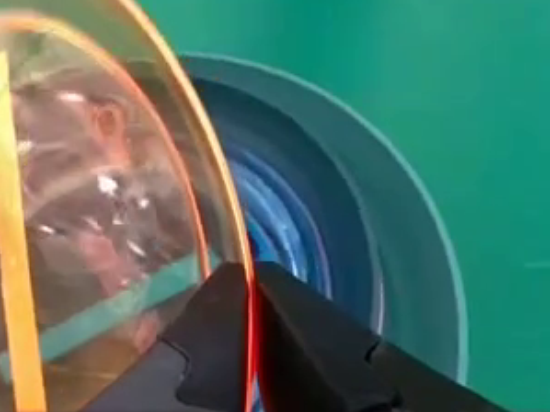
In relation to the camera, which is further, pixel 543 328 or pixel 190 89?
pixel 543 328

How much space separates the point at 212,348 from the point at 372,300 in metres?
0.14

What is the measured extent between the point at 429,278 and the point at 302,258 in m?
0.04

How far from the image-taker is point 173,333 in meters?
0.07

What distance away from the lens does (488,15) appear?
35.8 centimetres

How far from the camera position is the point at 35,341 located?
0.13 meters

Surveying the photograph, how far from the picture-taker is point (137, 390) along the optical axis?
5.9 cm

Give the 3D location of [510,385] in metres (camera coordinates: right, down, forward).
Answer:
(0.087, 0.067, 0.238)

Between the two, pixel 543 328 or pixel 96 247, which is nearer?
pixel 96 247

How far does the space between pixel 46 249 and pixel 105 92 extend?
0.121ft

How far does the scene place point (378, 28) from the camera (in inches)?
13.94

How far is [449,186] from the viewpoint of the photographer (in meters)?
0.29

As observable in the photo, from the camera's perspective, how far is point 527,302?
258 mm

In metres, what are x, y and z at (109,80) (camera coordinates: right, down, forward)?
(-0.035, -0.027, 0.122)

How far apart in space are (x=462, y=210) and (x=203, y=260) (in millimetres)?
188

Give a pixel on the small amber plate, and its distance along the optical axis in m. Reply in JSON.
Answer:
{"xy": [22, 188], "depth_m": 0.126}

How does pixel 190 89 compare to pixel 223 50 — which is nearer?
pixel 190 89

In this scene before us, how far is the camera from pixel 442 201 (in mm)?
286

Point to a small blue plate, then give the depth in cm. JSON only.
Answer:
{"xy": [306, 227], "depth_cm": 22.0}
